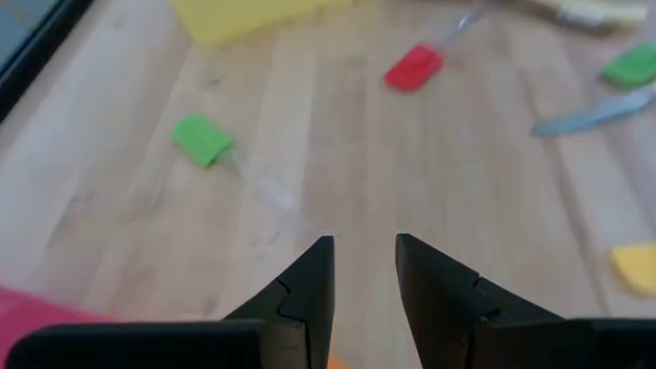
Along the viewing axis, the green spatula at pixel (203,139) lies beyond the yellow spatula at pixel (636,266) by 0.083 m.
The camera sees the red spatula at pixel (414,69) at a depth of 0.315 m.
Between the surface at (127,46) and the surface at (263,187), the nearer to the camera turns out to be the surface at (263,187).
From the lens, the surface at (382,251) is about 0.228 m away.
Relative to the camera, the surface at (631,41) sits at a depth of 0.318 m.
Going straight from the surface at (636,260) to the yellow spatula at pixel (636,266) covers 0.004 m.
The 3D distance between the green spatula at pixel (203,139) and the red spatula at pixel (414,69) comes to 0.200 m.
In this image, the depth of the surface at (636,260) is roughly 0.206 m.
